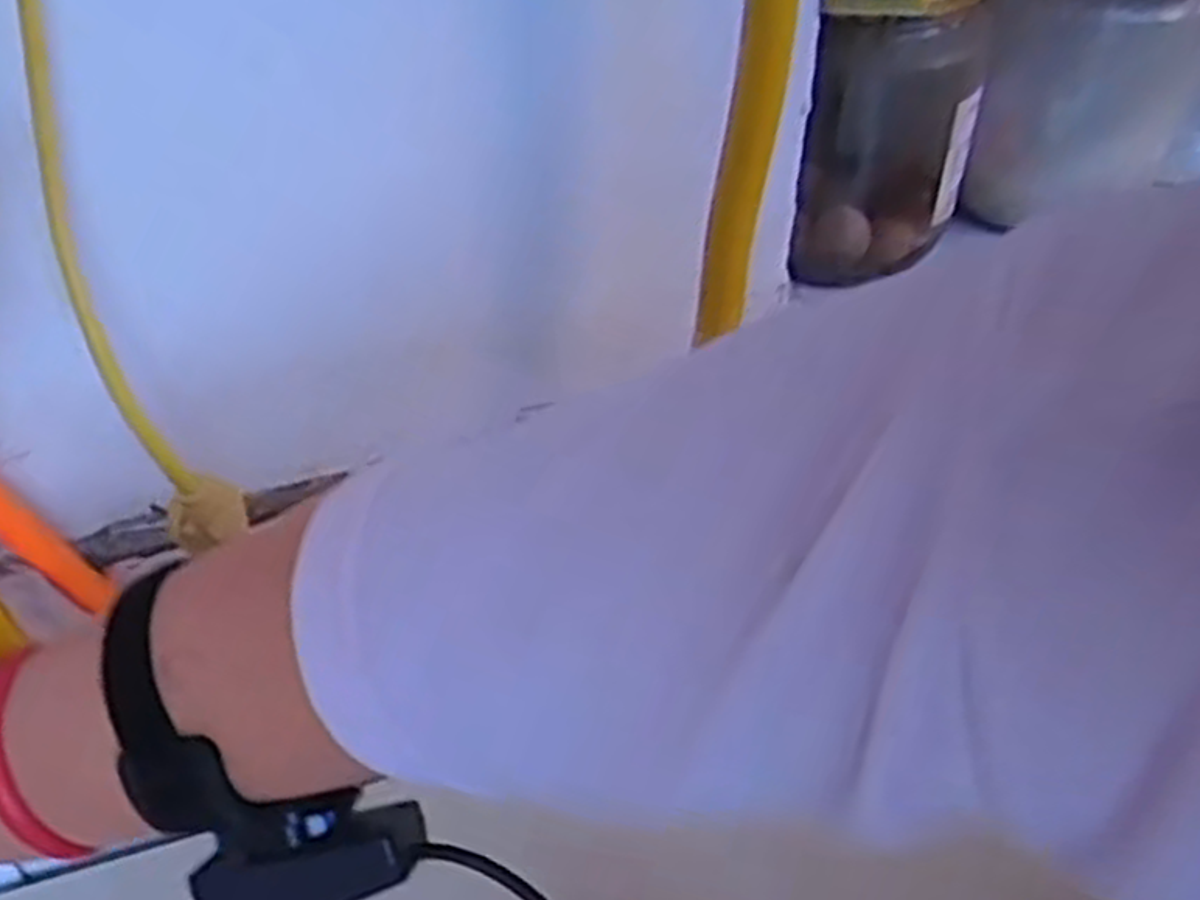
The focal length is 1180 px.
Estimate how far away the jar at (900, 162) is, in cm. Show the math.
Edges: (907, 17), (870, 282)
Real size: about 11.7 cm
Size in the image = sqrt((907 - 870)^2 + (282 - 17)^2) = 268 px
Depth = focal length * real size / size in the image = 1180 * 11.7 / 268 = 51.5 cm
